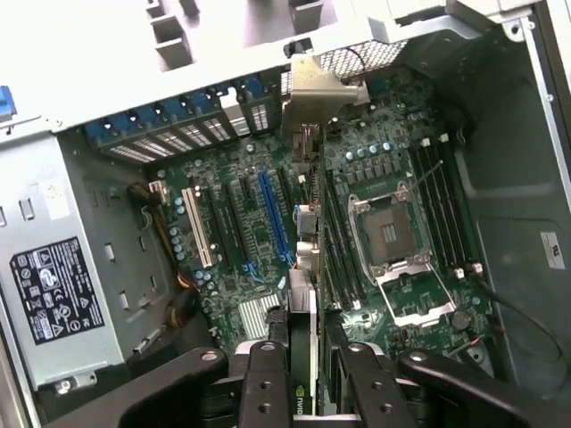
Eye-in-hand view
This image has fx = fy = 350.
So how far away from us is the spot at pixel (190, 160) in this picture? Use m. 0.382 metres
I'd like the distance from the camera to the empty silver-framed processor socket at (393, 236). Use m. 0.384 metres
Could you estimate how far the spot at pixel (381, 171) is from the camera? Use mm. 376 millimetres
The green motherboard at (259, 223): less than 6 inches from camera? no
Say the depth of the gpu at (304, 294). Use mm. 145 millimetres
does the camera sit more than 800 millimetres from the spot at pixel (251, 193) no
